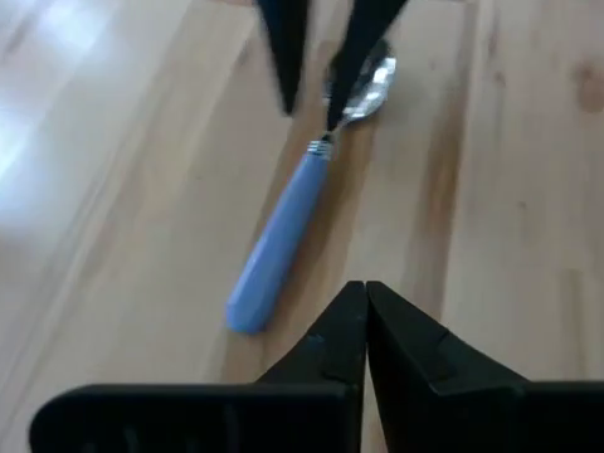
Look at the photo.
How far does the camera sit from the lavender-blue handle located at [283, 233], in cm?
18 centimeters

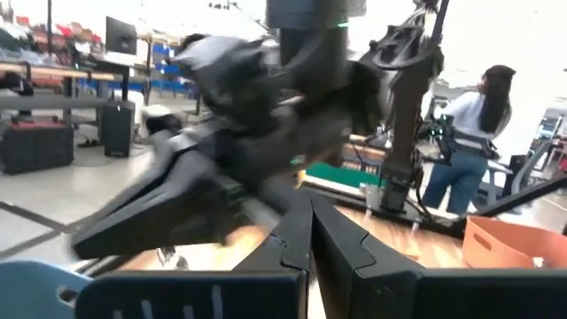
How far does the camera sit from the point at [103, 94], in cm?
353 centimeters

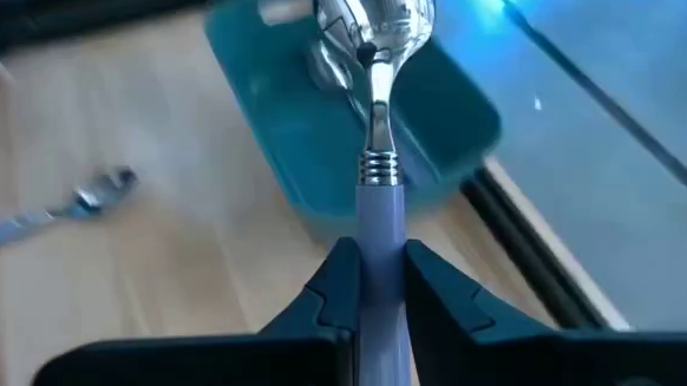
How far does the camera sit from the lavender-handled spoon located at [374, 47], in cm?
10 centimeters

